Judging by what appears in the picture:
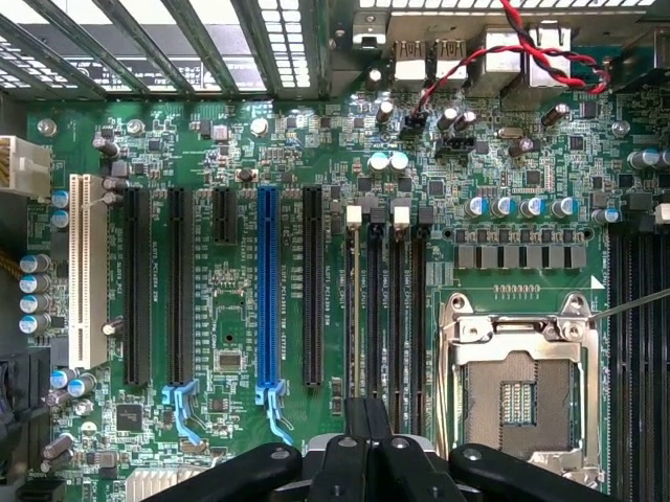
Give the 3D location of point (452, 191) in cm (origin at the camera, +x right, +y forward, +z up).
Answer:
(5.6, 19.5, 3.0)

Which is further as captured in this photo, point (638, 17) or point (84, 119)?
point (84, 119)

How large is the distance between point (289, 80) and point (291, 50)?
0.026 metres

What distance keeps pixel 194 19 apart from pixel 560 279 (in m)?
0.186

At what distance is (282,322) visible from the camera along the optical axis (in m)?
0.194

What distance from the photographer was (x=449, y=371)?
0.629 feet

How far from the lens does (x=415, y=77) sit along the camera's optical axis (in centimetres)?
17.9

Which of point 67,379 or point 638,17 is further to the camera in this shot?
point 67,379

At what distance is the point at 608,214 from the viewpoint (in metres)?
0.186

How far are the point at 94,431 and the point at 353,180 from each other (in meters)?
0.170

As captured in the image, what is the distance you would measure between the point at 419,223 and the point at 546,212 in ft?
0.221

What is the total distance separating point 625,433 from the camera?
0.191 metres

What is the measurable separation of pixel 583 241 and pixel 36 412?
262 mm

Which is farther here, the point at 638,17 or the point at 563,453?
the point at 563,453

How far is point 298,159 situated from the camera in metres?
0.195

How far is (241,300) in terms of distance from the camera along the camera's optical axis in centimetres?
19.4

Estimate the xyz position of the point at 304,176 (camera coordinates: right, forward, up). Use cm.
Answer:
(-1.4, 19.5, 3.8)

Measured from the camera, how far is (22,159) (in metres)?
0.174

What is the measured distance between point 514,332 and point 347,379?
3.19 inches

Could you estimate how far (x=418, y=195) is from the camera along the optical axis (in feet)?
0.639

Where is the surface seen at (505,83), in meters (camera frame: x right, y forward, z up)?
(0.075, 0.180, 0.076)
